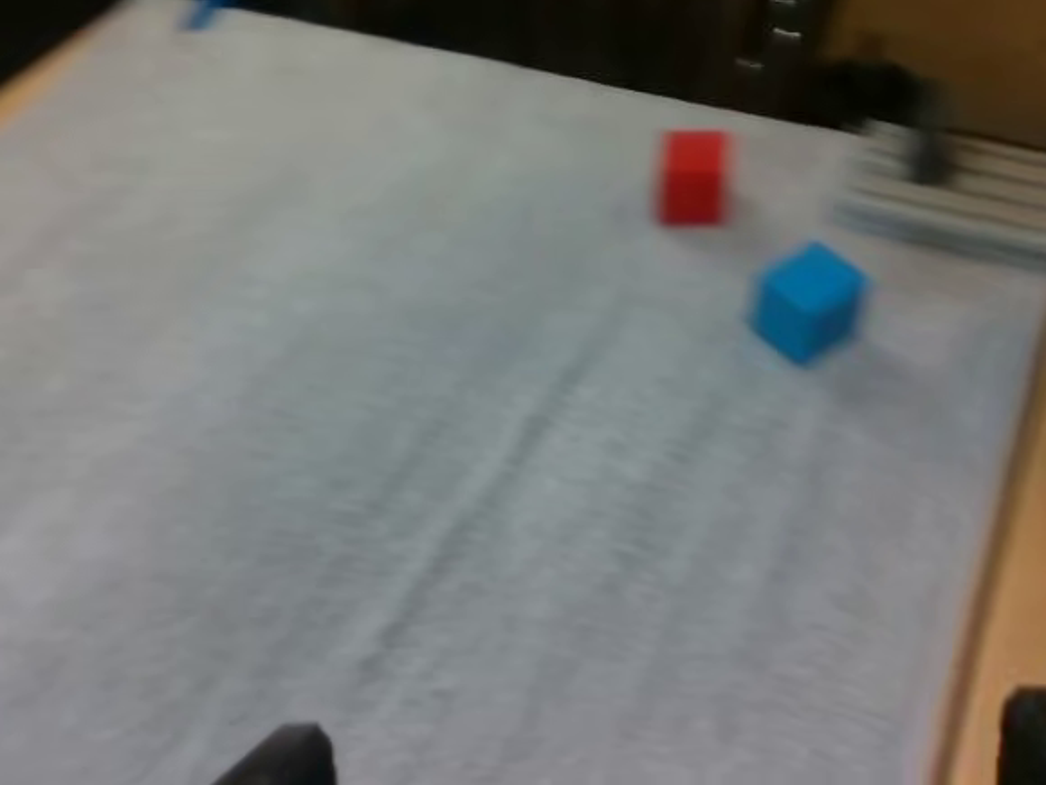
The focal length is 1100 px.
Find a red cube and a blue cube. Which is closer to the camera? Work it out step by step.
Red cube: at (691, 177), depth ~ 53.4 cm
Blue cube: at (807, 300), depth ~ 47.2 cm
Comparison: 47.2 < 53.4
Answer: blue cube
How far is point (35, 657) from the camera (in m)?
0.40
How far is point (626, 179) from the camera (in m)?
0.54
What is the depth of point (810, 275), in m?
0.48
